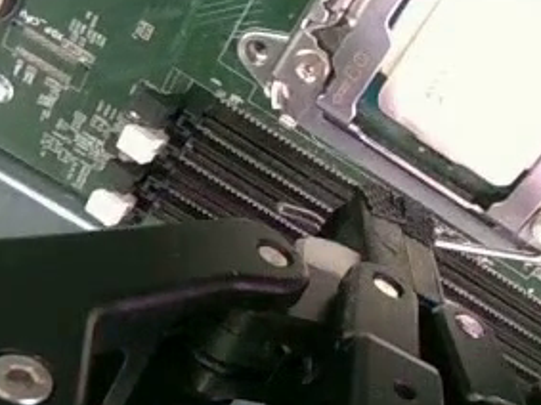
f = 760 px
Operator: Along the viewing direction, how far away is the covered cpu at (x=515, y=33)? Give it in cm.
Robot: Approximately 16.1 cm.
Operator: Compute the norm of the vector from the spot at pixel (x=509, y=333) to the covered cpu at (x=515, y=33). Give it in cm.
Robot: About 8.3 cm apart.
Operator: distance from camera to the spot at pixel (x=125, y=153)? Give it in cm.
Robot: 18.7 cm, roughly.
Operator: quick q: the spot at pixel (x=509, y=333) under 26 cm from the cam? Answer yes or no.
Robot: Yes
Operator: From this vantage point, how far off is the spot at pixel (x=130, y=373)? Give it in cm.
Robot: Roughly 9.6 cm.
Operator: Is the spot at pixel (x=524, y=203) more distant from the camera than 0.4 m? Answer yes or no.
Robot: No
